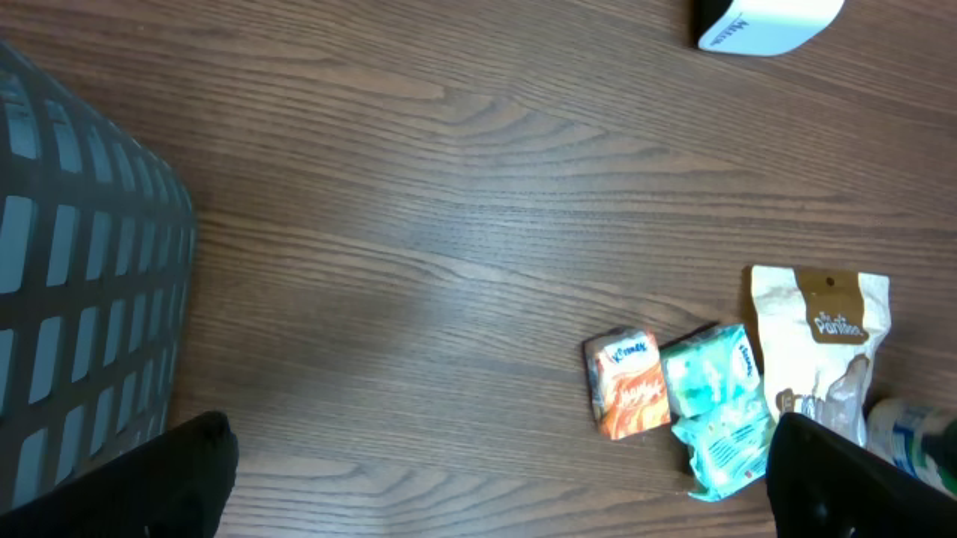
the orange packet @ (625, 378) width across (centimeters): 5.5
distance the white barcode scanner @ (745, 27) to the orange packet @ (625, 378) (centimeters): 28.2
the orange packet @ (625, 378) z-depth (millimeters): 362
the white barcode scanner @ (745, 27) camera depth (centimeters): 36.6
